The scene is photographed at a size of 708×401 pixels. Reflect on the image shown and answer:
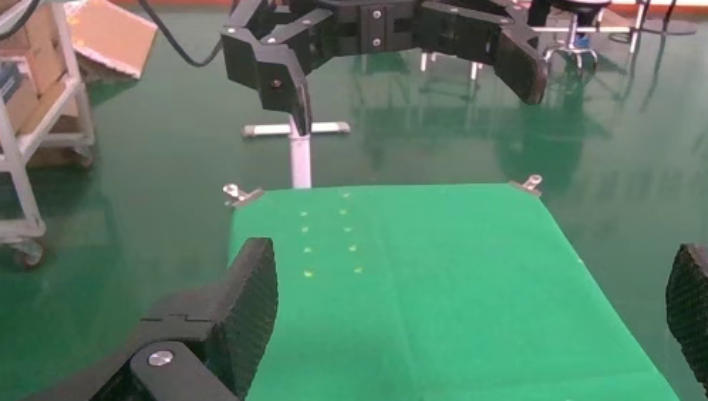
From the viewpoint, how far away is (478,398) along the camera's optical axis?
0.78 m

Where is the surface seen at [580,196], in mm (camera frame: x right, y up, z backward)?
(983, 16, -2587)

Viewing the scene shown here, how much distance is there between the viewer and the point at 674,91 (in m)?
3.51

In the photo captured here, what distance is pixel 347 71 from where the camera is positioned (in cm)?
404.4

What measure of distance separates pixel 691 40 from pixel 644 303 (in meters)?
3.12

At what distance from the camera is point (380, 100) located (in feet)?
11.87

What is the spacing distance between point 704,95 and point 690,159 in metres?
0.89

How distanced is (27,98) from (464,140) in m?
1.86

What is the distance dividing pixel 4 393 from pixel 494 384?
140.7 cm

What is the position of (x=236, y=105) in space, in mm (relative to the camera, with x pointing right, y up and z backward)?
(-581, 477, -3279)

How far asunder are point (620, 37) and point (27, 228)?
12.998ft

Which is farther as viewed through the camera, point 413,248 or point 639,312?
point 639,312

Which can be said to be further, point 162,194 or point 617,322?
point 162,194

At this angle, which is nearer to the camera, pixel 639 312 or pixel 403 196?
pixel 403 196

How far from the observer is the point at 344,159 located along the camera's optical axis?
301.9 cm

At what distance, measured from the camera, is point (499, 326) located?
35.18 inches

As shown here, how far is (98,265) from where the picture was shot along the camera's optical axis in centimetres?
214.6

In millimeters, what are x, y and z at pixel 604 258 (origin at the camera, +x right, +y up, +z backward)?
(938, -215, -2212)

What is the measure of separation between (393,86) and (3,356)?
2588mm

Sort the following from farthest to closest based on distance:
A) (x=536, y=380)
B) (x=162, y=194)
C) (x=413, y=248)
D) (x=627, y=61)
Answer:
(x=627, y=61)
(x=162, y=194)
(x=413, y=248)
(x=536, y=380)

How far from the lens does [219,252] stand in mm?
2173

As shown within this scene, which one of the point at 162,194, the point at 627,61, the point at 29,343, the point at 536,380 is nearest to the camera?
the point at 536,380

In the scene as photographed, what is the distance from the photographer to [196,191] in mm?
2541
